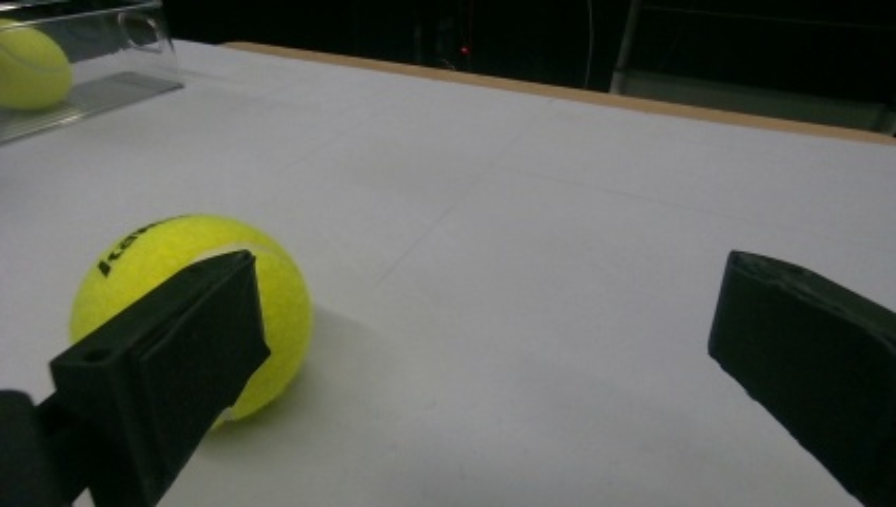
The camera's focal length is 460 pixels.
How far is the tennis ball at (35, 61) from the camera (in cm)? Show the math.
Physical size: about 5.5 cm
Endpoints: (35, 30), (35, 108)
Size in the image = 108 - 30 = 78 px
Distance = focal length * physical size / size in the image = 460 * 5.5 / 78 = 32.4 cm
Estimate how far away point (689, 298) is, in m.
0.202
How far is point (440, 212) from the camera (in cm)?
25.7
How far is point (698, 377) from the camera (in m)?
0.168
